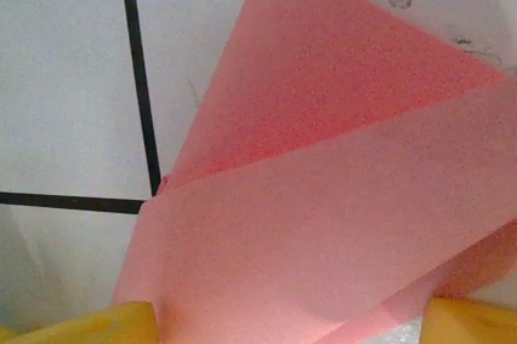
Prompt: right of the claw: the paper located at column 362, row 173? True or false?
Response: true

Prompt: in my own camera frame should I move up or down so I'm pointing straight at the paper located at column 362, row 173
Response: up

